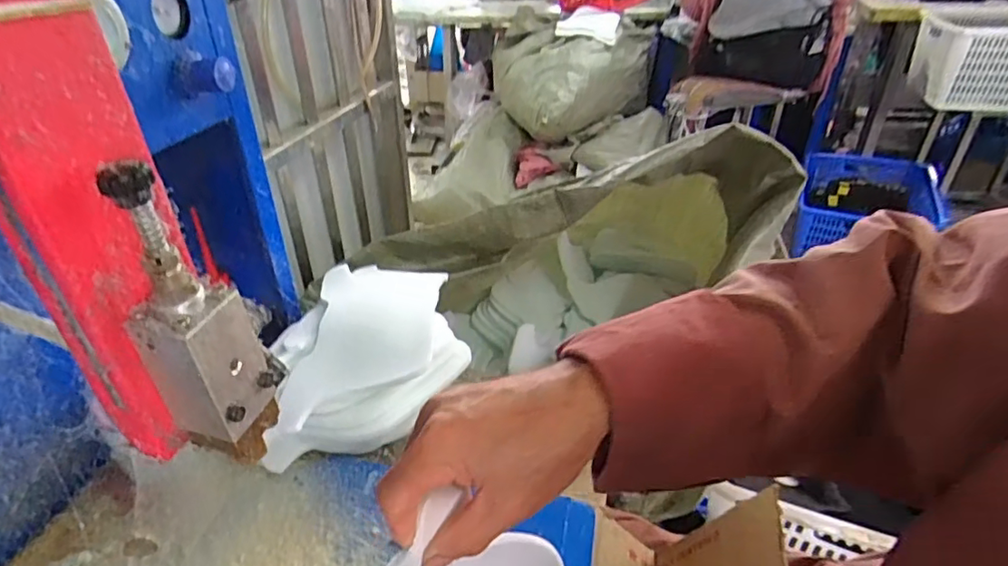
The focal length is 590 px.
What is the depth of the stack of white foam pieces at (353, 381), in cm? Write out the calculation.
Opposite edges: (272, 355), (472, 356)
Physical span ~ 22.0 cm
Apparent span = sqrt((472 - 272)**2 + (356 - 355)**2) = 200 px
Distance from the camera = focal length * physical span / apparent span = 590 * 22.0 / 200 = 64.9 cm
